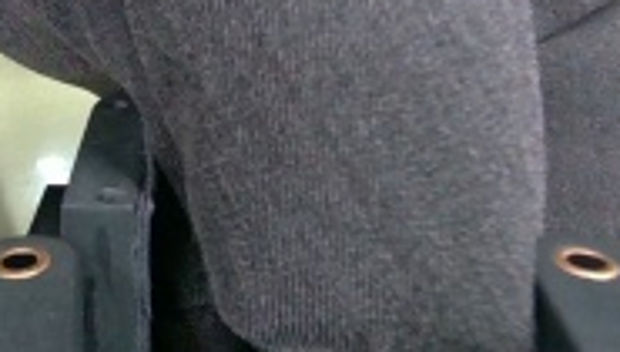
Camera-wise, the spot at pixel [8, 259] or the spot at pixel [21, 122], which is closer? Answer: spot at pixel [8, 259]
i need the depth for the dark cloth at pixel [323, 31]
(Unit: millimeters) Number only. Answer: 65
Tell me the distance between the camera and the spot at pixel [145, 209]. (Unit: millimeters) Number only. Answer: 82
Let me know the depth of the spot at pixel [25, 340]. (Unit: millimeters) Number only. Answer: 60
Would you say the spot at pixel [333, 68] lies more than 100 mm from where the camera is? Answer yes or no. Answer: No
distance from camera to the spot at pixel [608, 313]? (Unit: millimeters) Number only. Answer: 72
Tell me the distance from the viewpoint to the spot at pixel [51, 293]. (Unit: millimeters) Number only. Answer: 66
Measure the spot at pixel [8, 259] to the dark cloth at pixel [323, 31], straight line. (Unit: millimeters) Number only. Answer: 39
